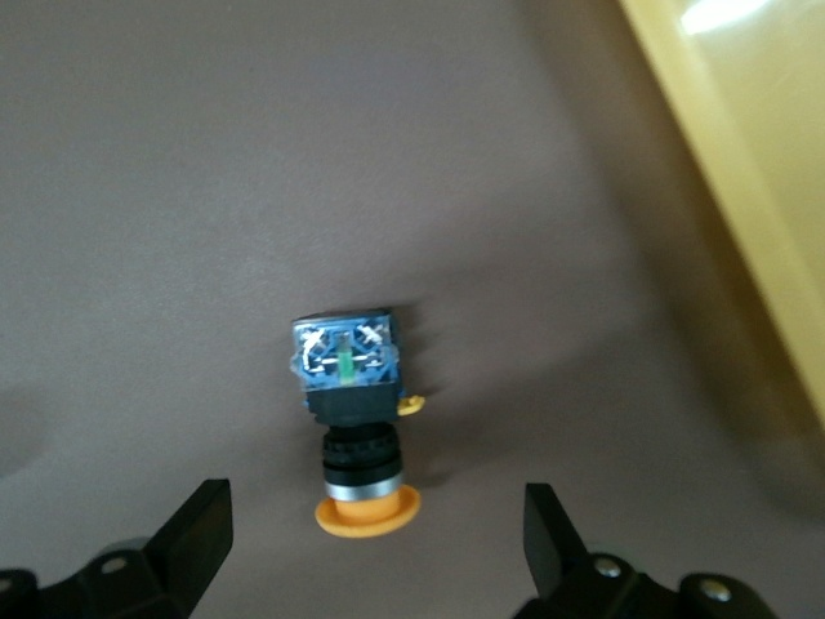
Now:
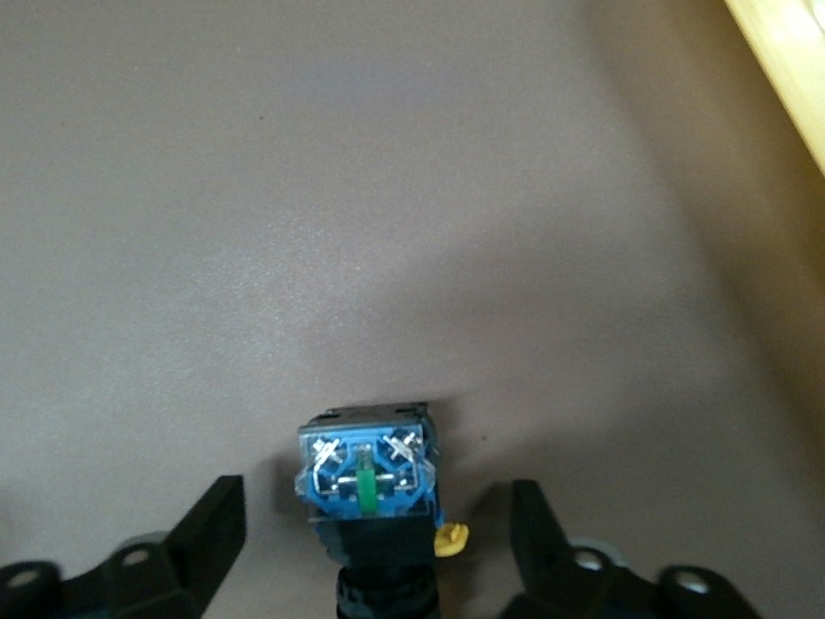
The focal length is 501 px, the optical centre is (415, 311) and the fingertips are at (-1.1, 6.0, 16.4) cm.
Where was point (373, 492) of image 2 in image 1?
[350, 369]
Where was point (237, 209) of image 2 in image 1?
[232, 148]
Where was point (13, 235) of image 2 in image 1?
[30, 167]
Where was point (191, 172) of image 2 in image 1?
[190, 115]
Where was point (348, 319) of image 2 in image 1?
[327, 240]
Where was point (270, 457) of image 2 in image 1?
[264, 354]
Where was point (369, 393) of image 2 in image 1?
[345, 301]
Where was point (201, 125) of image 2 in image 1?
[198, 74]
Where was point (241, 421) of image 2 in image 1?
[239, 325]
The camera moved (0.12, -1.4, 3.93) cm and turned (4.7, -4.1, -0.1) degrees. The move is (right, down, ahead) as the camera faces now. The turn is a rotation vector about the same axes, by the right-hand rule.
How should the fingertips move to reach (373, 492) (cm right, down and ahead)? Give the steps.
Match in image 1: (350, 369)
Lens distortion: small
With the camera's turn undone = (350, 369) rotated by (-4.7, 4.1, 0.1) degrees = (385, 411)
Disparity in y = 411 - 492 = -81 px
Pixels from centre = 411 - 311 = 100 px
Depth = (focal length * move down - pixels from centre * move ahead) / disparity = (501 * (-1.4) - 100 * 3.93) / (-81) = (-701.4 - 393) / (-81) = -1094.4 / (-81) = 13.5 cm
Right of the camera = (x - centre x) * depth / focal length = (373 - 415) * 13.5 / 501 = -1.1 cm
Down from the camera = (y - centre y) * depth / focal length = (492 - 311) * 13.5 / 501 = 4.9 cm
Offset = (right, down, depth) - fingertips = (-1.1, 4.9, 13.5) - (-1.1, 6.0, 16.4) = (0.0, -1.1, -2.9) cm
Would the fingertips close on that exact spot? maybe
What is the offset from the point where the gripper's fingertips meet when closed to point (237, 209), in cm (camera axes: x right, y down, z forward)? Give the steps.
Match in image 1: (232, 148)
Lens distortion: small
With the camera's turn undone = (232, 148) rotated by (-4.7, 4.1, 0.1) degrees = (276, 195)
Disparity in x = 276 - 237 = 39 px
Pixels from centre = 276 - 415 = -139 px
Depth = (focal length * move right - pixels from centre * move ahead) / disparity = (501 * 0.12 - (-139) * 3.93) / 39 = (60.12 - (-546.27)) / 39 = 606.39 / 39 = 15.5 cm
Right of the camera = (x - centre x) * depth / focal length = (237 - 415) * 15.5 / 501 = -5.5 cm
Down from the camera = (y - centre y) * depth / focal length = (209 - 311) * 15.5 / 501 = -3.2 cm
Offset = (right, down, depth) - fingertips = (-5.5, -3.2, 15.5) - (-1.1, 6.0, 16.4) = (-4.4, -9.2, -0.9) cm
Would the fingertips close on that exact spot? no
